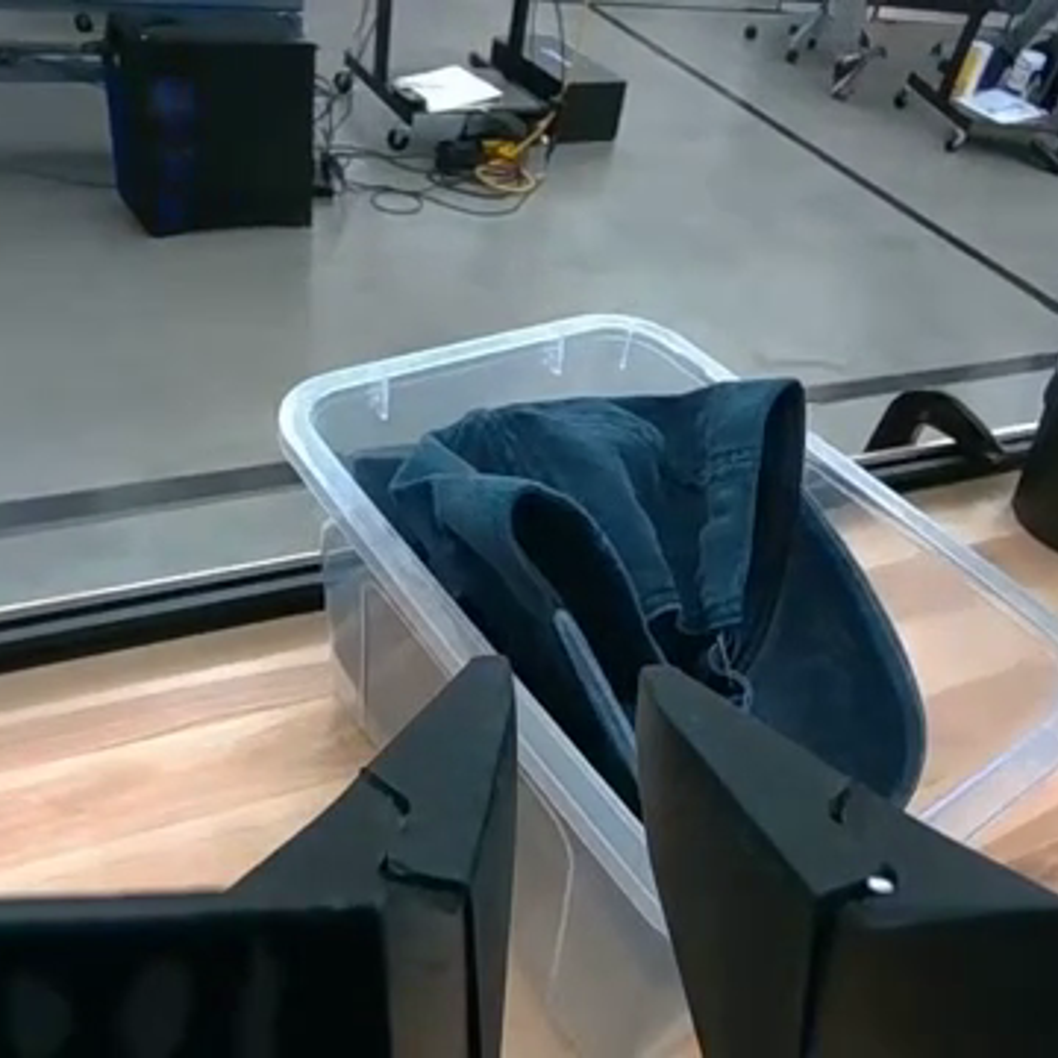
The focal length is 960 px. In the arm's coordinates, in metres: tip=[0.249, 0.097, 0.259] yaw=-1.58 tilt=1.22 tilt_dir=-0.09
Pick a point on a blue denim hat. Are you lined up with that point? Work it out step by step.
Blue denim hat: at (686, 574)
Spot straight below the gripper: below the picture
Offset right in the picture ≈ 0.092 m
Offset up in the picture ≈ 0.192 m
Picture right, in the arm's axes = (cos(yaw), sin(yaw)) = (cos(-1.58), sin(-1.58)) = (-0.009, -1.000)
Picture up, in the arm's axes = (-sin(yaw), cos(yaw)) = (1.000, -0.009)
Move = offset right × picture right + offset up × picture up = 0.092 × (-0.009, -1.000) + 0.192 × (1.000, -0.009) = (0.191, -0.094) m
New position = tip + move = (0.249, 0.097) + (0.191, -0.094) = (0.440, 0.003) m
Distance to move = √(0.191² + (-0.094)²) = 0.213 m
Lined up (within 0.02 m)? 0.213 ≥ 0.02, so no
